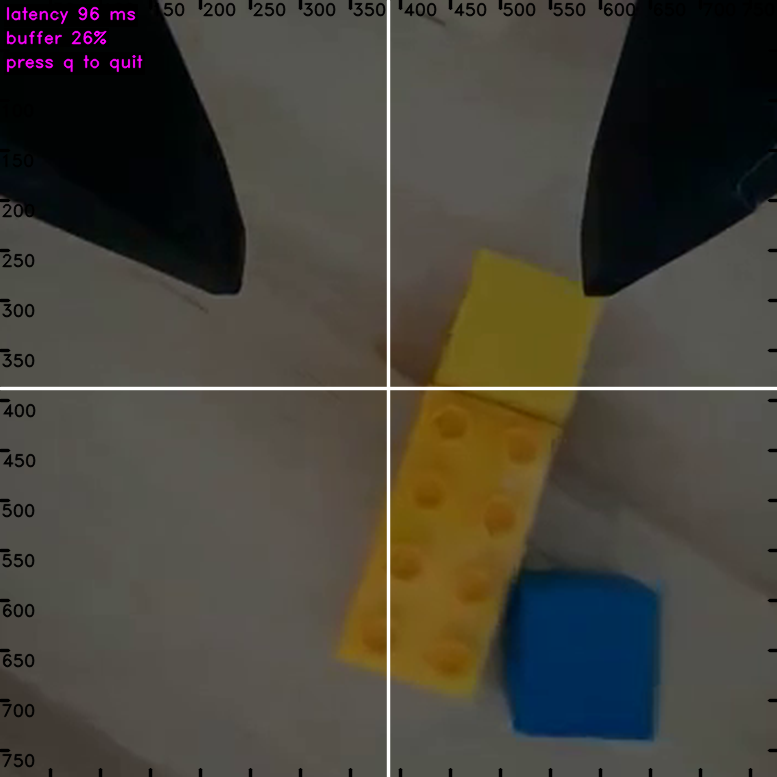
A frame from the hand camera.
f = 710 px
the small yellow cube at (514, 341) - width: 0.031 metres
